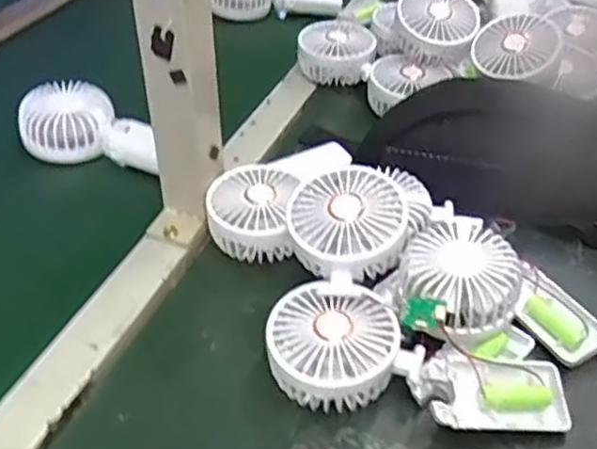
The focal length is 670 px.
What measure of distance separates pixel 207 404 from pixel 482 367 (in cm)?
18.4

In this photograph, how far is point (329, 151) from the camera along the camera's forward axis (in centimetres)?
64.0

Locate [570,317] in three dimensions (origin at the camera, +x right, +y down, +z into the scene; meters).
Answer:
(0.198, 0.068, 0.485)

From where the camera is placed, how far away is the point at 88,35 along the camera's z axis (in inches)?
31.40

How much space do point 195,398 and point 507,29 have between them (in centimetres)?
45.9

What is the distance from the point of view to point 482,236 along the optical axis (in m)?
0.494

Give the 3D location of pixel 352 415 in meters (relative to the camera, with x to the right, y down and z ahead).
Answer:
(0.036, 0.126, 0.448)

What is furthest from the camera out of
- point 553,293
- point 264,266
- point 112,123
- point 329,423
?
point 112,123

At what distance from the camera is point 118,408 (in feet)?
1.492

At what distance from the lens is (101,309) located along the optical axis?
0.504m

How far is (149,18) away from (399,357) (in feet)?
0.942

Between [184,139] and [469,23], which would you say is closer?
[184,139]

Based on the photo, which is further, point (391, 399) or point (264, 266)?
point (264, 266)

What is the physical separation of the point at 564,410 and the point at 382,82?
0.364m

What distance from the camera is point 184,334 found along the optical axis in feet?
1.644

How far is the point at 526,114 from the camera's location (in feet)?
1.864

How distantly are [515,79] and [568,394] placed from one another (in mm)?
317

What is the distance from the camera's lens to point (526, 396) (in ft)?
1.433

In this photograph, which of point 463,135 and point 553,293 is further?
point 463,135

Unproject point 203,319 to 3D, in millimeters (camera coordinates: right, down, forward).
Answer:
(-71, 71, 511)

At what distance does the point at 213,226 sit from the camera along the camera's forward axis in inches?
21.30

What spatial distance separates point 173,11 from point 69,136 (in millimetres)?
235

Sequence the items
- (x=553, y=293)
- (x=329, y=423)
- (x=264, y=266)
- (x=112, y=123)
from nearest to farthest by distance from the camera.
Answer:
(x=329, y=423)
(x=553, y=293)
(x=264, y=266)
(x=112, y=123)
